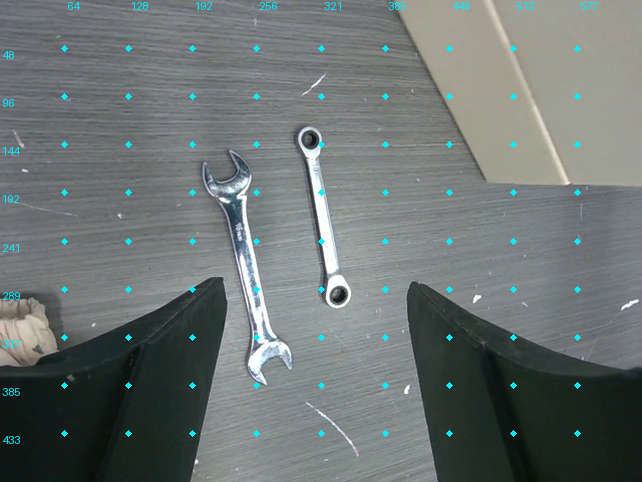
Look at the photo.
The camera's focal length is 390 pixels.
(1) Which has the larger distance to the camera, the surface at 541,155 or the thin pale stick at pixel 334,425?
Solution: thin pale stick at pixel 334,425
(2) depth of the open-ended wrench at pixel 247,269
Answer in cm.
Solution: 28.1
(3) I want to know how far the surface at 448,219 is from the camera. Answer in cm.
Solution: 34.4
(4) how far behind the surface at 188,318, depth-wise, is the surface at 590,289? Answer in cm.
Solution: 32.5
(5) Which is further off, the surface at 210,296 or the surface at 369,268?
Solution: surface at 369,268
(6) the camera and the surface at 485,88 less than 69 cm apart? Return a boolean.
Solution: true
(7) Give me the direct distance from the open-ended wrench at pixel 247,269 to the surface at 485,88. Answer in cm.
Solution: 21.4
